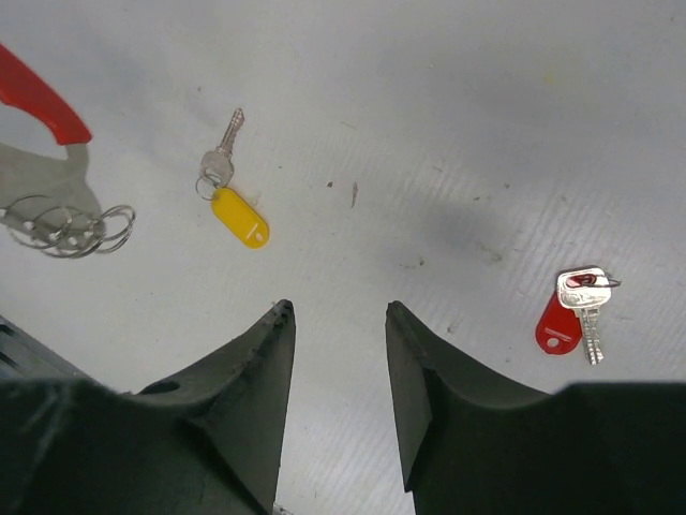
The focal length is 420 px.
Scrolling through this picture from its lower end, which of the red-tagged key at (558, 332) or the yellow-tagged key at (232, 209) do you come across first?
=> The red-tagged key.
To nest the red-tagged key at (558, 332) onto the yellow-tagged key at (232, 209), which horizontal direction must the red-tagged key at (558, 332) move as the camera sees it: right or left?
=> Left.
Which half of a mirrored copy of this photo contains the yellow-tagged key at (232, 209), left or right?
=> Right.
